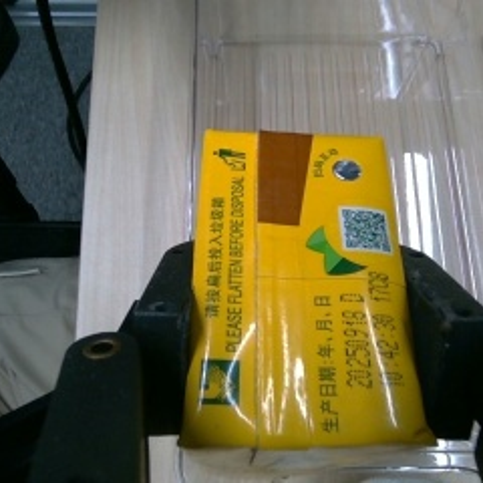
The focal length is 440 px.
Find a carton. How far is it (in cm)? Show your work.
Position in the image: (296, 292)
Edge pixels: (191, 288), (405, 294)
Size in pixels = √((405 − 191)² + (294 − 288)²) = 214 px
Physical size ≈ 3.5 cm
Depth = focal length × physical size ÷ size in pixels = 440 × 3.5 ÷ 214 = 7.2 cm
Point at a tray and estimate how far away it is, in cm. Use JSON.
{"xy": [477, 151], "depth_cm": 27.2}
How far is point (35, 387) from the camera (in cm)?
31.0
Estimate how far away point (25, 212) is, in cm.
50.7
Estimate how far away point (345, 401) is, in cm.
6.3
